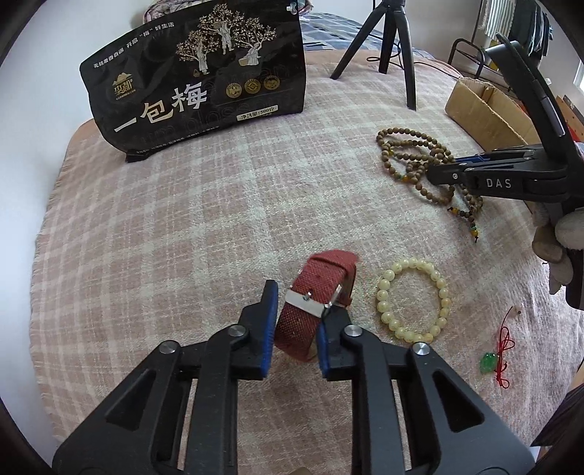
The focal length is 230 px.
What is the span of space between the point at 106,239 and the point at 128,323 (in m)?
0.091

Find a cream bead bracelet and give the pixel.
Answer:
(412, 299)

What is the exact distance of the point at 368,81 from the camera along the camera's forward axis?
28.7cm

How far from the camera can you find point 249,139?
0.706 ft

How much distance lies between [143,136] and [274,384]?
0.869 feet

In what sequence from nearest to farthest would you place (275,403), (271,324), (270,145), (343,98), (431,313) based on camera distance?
(271,324)
(275,403)
(431,313)
(270,145)
(343,98)

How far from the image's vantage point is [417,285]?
140 mm

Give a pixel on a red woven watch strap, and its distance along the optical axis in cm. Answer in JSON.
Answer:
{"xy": [317, 303], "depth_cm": 9.0}

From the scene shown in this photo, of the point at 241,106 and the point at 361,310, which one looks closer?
the point at 361,310

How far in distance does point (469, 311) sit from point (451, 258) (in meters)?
0.047

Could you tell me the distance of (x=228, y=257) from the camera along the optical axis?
0.155 m

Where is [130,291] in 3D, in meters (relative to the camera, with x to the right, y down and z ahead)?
(-0.130, 0.049, 0.140)

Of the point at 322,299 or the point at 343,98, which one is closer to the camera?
the point at 322,299

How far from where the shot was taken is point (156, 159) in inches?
8.32

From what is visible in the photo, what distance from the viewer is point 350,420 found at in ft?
0.329

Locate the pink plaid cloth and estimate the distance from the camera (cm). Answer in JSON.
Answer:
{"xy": [182, 219], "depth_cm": 17.1}

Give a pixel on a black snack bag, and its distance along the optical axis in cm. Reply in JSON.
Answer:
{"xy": [197, 76], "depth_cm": 17.2}

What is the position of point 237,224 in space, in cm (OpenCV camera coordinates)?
(-4.2, -0.5, 16.7)

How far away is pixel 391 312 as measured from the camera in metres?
0.129

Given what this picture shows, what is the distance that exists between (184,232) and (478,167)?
0.764 ft

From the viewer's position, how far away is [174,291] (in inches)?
5.59
